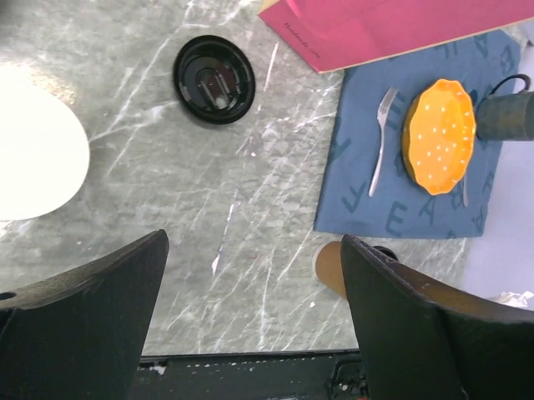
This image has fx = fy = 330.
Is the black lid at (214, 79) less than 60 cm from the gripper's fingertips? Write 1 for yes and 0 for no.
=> 1
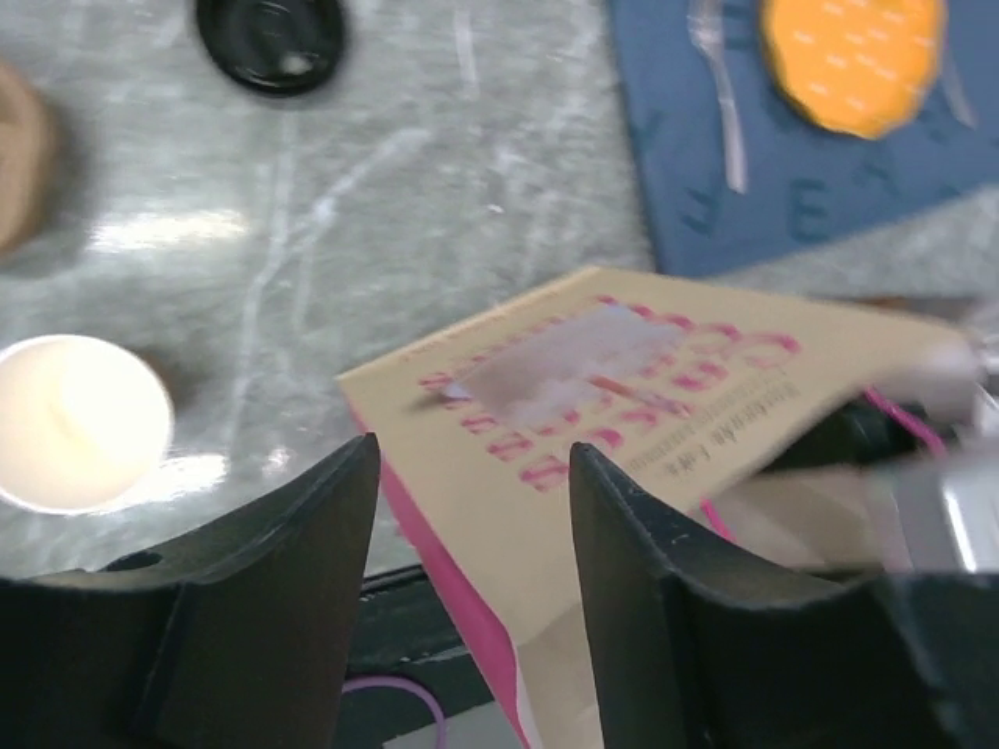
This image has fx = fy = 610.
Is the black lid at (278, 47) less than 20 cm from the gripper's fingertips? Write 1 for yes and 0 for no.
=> 0
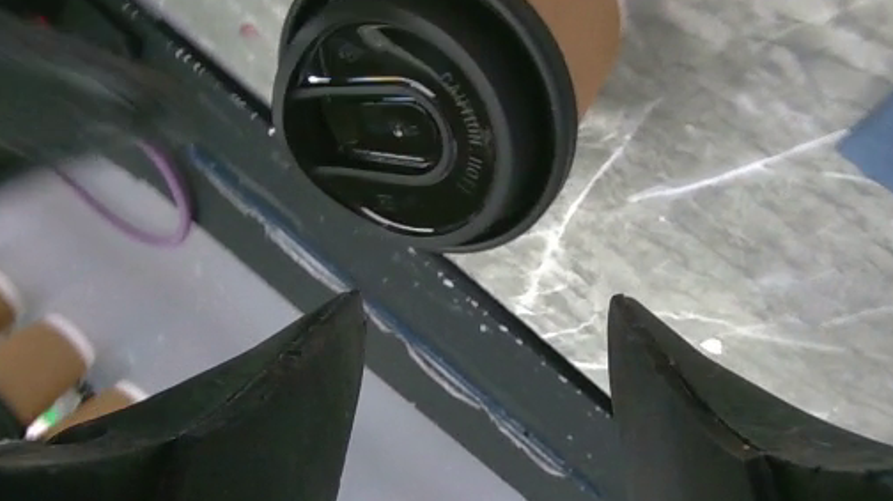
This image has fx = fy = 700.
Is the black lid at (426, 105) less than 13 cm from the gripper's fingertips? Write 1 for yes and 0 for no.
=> 1
